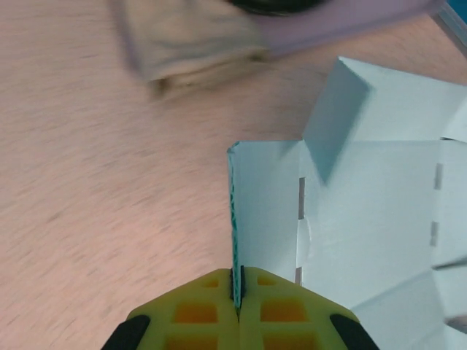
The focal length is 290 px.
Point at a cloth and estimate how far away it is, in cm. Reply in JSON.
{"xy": [193, 44], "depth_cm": 23.8}
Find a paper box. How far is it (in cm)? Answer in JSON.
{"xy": [351, 211], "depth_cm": 21.6}
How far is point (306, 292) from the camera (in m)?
0.072
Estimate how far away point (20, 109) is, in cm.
27.4
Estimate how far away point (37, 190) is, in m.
0.261
